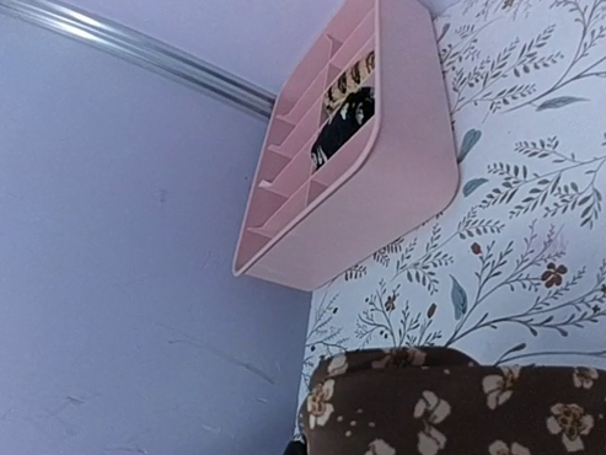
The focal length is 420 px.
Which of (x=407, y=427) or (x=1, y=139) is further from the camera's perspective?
(x=1, y=139)

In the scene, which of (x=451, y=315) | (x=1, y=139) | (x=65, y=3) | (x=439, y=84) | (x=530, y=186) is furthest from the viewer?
(x=65, y=3)

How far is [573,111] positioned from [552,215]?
6.8cm

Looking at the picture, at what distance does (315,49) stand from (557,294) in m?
0.428

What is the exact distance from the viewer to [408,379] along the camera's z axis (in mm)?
78

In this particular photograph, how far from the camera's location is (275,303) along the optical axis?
0.485 m

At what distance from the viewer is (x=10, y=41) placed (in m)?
0.437

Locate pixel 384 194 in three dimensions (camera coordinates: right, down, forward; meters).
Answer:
(0.054, -0.022, 0.273)

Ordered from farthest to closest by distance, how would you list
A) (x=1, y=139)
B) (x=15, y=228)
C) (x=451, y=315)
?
1. (x=1, y=139)
2. (x=15, y=228)
3. (x=451, y=315)

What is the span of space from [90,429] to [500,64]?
475 mm

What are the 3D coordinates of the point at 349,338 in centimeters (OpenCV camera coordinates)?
(3.9, 9.2, 33.8)

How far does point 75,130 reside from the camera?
44.3 centimetres

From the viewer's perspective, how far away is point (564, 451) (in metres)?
0.064

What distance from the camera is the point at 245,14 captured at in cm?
48.2

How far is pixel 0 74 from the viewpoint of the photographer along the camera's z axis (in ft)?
1.357

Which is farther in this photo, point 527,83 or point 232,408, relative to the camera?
point 232,408

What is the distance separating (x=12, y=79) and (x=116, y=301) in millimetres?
318

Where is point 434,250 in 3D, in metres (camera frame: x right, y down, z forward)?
(0.092, 0.016, 0.284)

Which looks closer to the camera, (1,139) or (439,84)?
(439,84)

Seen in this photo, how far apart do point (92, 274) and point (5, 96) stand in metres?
0.257

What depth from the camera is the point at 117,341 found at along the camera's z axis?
37.8cm

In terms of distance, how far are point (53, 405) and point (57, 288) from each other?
0.115 m

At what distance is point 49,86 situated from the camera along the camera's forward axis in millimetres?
445
